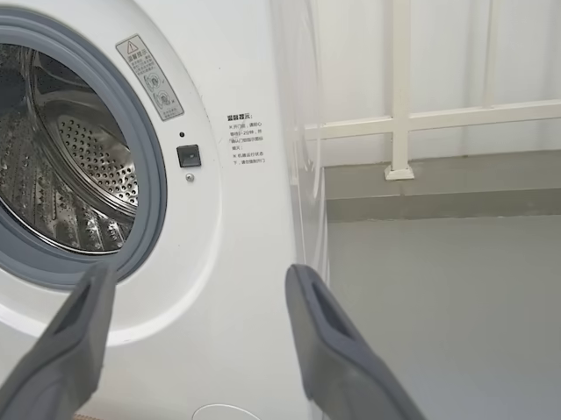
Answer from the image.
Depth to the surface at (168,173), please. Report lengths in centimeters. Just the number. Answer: 39.6
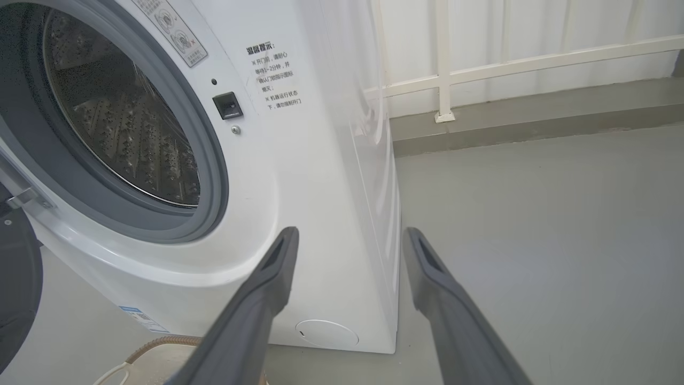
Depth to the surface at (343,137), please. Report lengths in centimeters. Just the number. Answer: 21.7
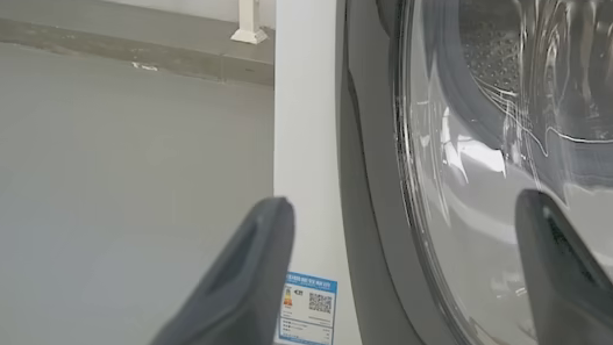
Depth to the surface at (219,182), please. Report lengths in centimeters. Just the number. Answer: 98.5
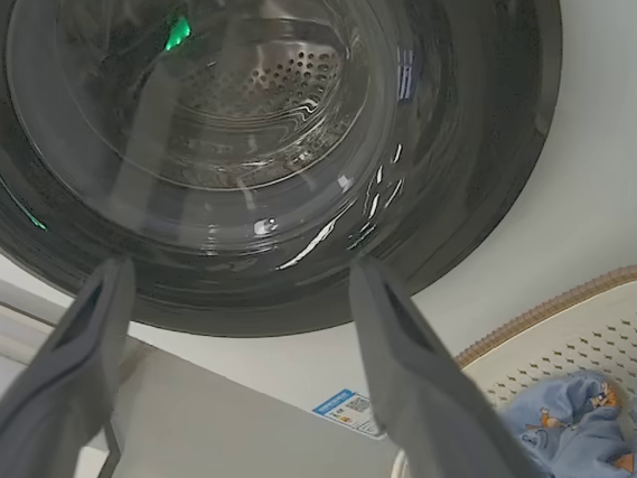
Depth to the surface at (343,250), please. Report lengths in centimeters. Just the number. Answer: 45.5
